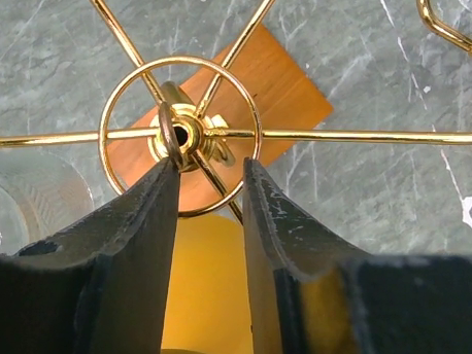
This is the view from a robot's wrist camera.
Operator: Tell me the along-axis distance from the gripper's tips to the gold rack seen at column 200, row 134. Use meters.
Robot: Along where the gripper points, the separation between its tips and the gold rack seen at column 200, row 134 is 0.011m.
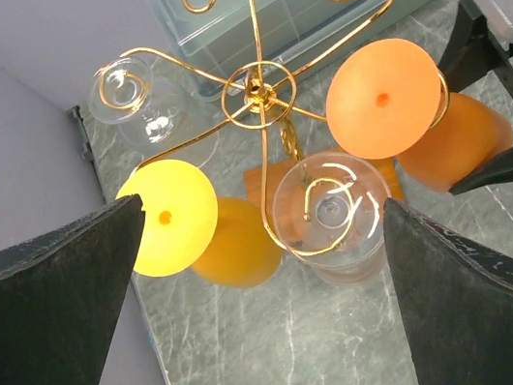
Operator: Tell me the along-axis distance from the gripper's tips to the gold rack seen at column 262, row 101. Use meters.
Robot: Along where the gripper points, the separation between its tips and the gold rack seen at column 262, row 101 is 0.144m.
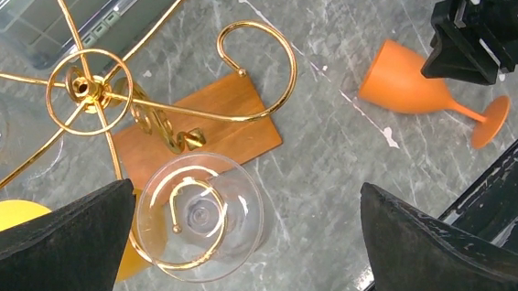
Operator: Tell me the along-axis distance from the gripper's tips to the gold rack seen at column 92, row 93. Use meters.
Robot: Along where the gripper points, the separation between its tips and the gold rack seen at column 92, row 93 is 0.099m.
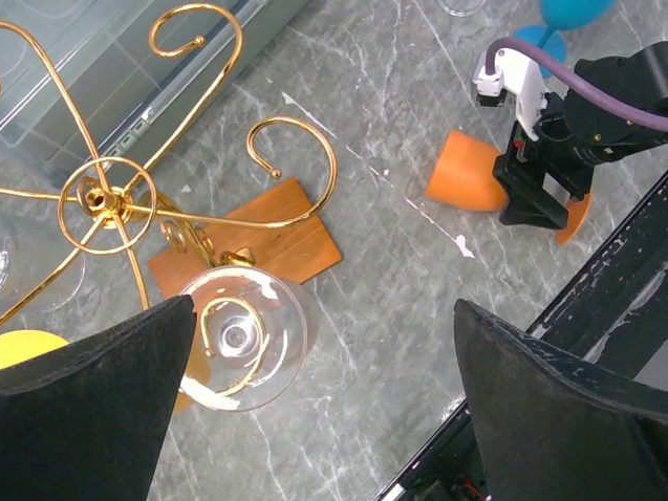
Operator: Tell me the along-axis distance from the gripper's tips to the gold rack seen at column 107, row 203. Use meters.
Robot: Along where the gripper points, the separation between its tips and the gold rack seen at column 107, row 203 is 0.093m.
